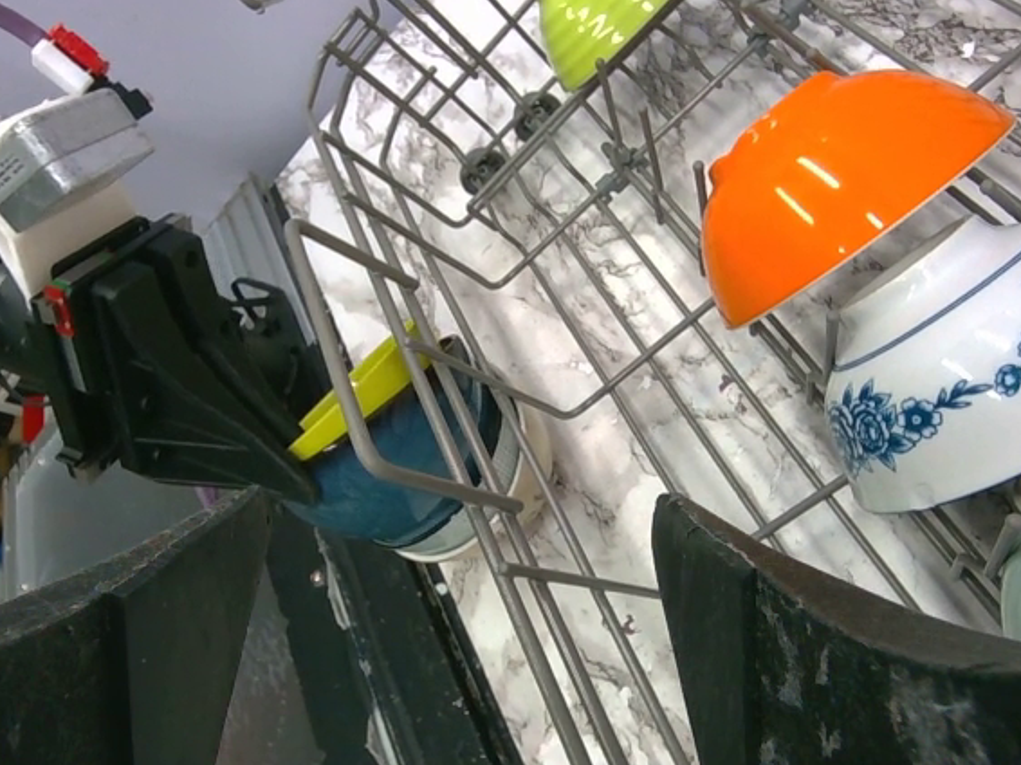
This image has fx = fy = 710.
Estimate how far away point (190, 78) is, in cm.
67.6
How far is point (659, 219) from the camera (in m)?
0.384
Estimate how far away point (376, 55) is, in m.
0.687
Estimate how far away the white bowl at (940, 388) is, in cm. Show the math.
Physical span ≈ 8.1 cm
Edge pixels: (940, 233), (940, 502)
Span in the image = 502 - 233 = 269 px
Depth = focal length × physical span / span in the image = 710 × 8.1 / 269 = 21.4 cm
